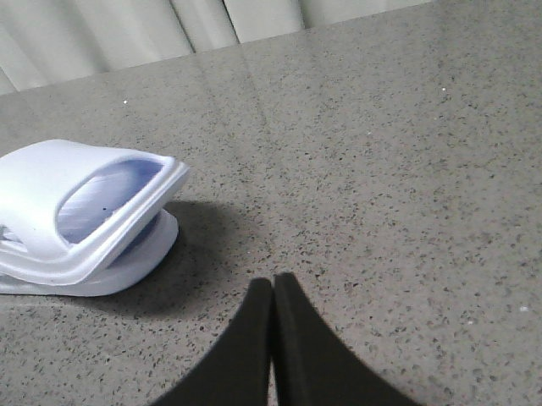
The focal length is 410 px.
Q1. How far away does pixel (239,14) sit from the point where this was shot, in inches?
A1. It's about 22.1 inches away.

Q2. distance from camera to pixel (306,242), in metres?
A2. The depth is 0.265 metres.

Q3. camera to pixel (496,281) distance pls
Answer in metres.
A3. That's 0.207 metres.

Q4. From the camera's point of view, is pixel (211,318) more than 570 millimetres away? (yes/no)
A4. No

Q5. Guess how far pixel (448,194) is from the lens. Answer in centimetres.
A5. 26.0 centimetres, roughly.

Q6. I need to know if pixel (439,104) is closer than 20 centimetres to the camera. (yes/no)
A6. No

